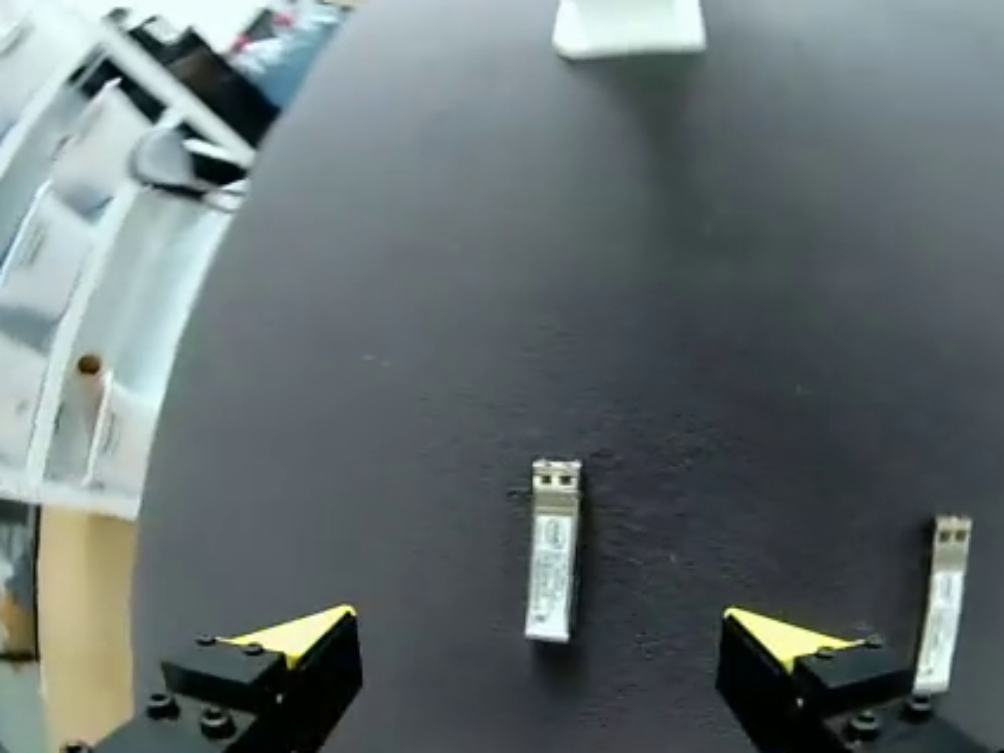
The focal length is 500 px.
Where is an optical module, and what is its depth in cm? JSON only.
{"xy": [555, 548], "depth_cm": 15.0}
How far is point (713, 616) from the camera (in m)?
0.134
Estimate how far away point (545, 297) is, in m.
0.178
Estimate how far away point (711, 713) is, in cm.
12.6
